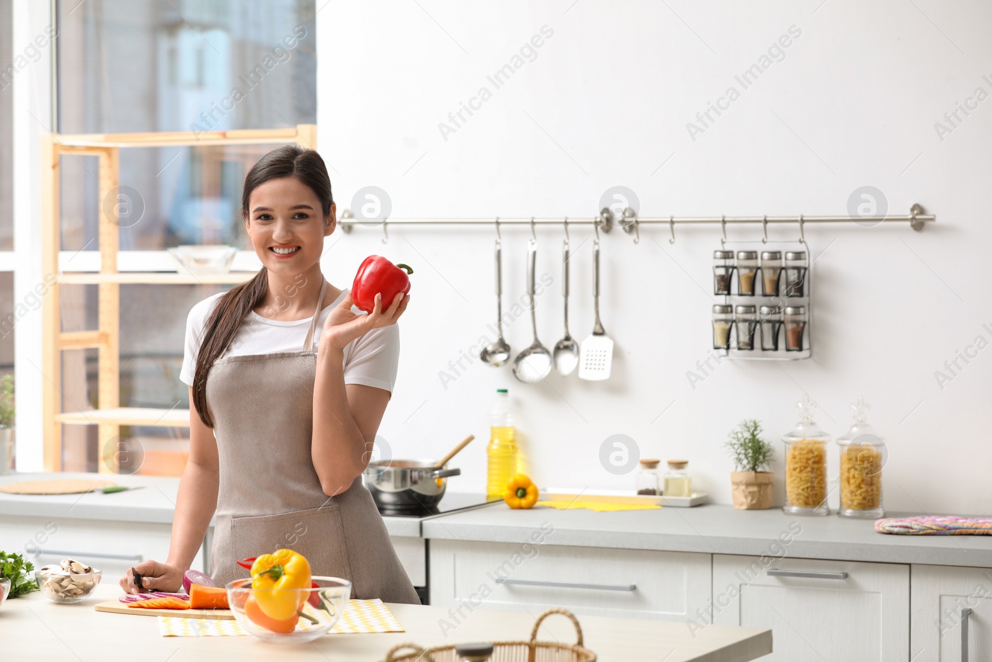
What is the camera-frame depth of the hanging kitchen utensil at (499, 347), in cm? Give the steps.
Edges: (499, 221), (483, 360)
Actual span across the view ≈ 35.3 cm
Span in the image = √((499 − 483)² + (360 − 221)²) = 140 px
Focal length ≈ 2120 px
Distance = focal length × actual span / span in the image = 2120 × 35.3 / 140 = 534.5 cm
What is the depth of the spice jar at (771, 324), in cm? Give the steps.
Edges: (770, 304), (770, 350)
Actual span across the view ≈ 10.5 cm
Span in the image = 350 − 304 = 46 px
Distance = focal length × actual span / span in the image = 2120 × 10.5 / 46 = 483.9 cm
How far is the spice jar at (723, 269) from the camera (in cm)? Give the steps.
Edges: (724, 249), (723, 295)
Actual span across the view ≈ 10.5 cm
Span in the image = √((724 − 723)² + (295 − 249)²) = 46 px
Distance = focal length × actual span / span in the image = 2120 × 10.5 / 46 = 483.9 cm
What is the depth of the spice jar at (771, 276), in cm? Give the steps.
Edges: (771, 250), (772, 296)
Actual span across the view ≈ 10.3 cm
Span in the image = √((772 − 771)² + (296 − 250)²) = 46 px
Distance = focal length × actual span / span in the image = 2120 × 10.3 / 46 = 474.7 cm
